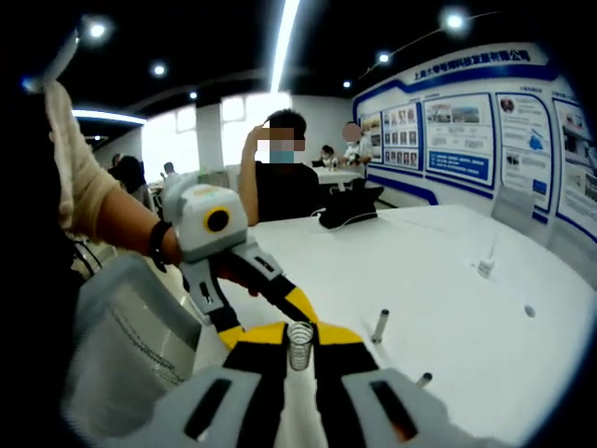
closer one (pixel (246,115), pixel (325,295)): pixel (325,295)
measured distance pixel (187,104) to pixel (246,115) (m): 1.633
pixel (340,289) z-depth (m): 0.342
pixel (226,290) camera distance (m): 0.351
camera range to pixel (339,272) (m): 0.396
